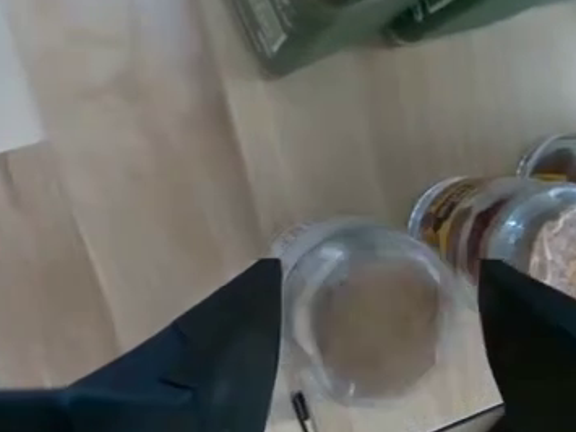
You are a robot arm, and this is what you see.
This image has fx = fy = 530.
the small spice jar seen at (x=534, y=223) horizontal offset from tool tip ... right: 3.5 cm
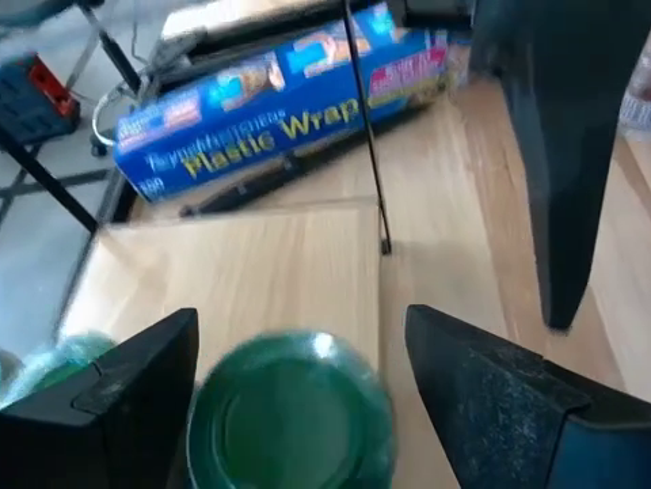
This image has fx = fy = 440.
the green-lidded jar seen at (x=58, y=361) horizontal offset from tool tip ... left: 6.8 cm
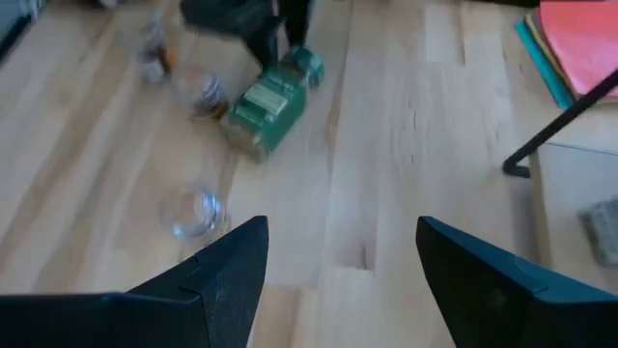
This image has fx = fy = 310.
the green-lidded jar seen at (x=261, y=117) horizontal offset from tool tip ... left: 5.5 cm
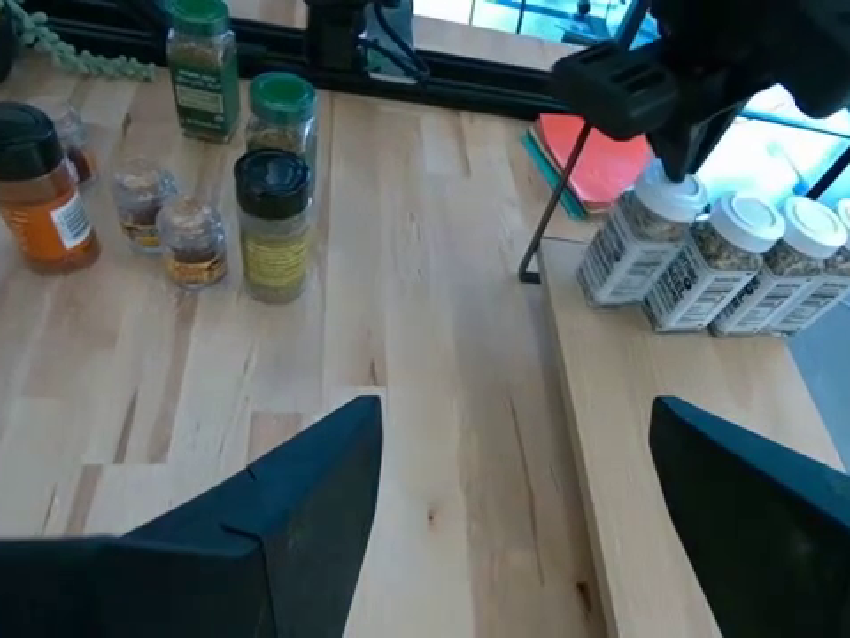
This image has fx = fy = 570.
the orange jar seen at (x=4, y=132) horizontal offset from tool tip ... left: 26.4 cm
